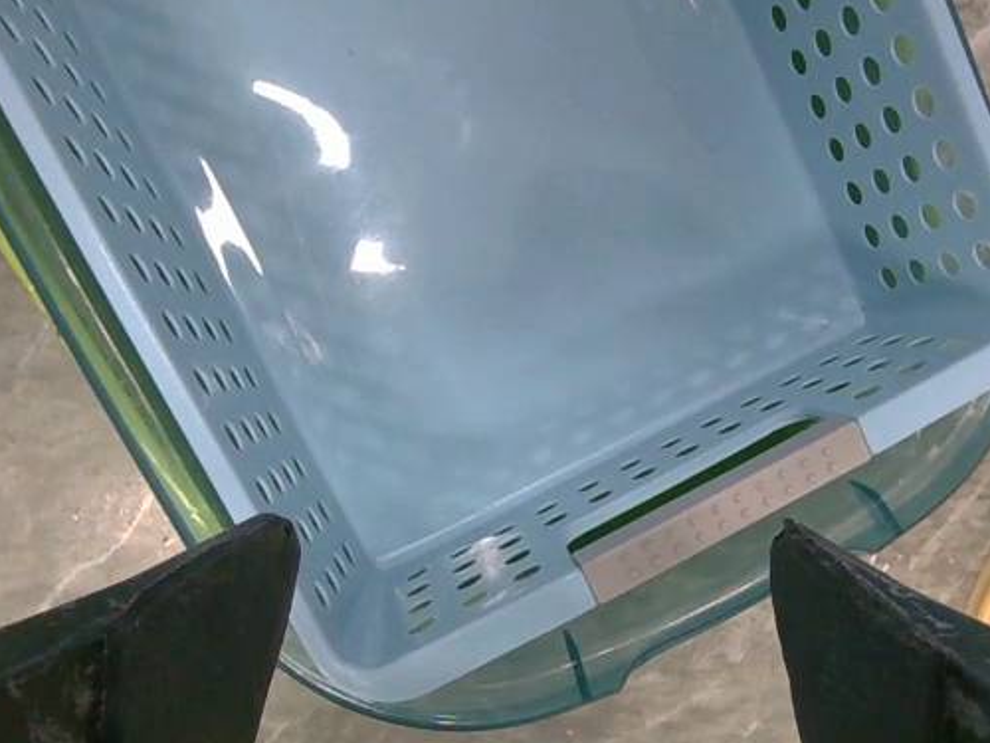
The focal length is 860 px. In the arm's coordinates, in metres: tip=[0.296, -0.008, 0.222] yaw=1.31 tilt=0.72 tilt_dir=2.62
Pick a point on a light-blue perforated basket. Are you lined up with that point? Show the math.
Light-blue perforated basket: at (539, 220)
Going straight down, the gripper lands at: (453, 406)
Offset right in the image ≈ 0.030 m
Offset up in the image ≈ 0.060 m
Image right, in the arm's axes = (cos(yaw), sin(yaw)) = (cos(1.31), sin(1.31)) = (0.258, 0.966)
Image up, in the arm's axes = (-sin(yaw), cos(yaw)) = (-0.966, 0.258)
Move = offset right × image right + offset up × image up = 0.030 × (0.258, 0.966) + 0.060 × (-0.966, 0.258) = (-0.050, 0.044) m
Goal = tip + move = (0.296, -0.008) + (-0.050, 0.044) = (0.246, 0.036) m
Distance to move = √((-0.050)² + 0.044²) = 0.067 m
Lined up (within 0.02 m)? 0.067 ≥ 0.02, so no
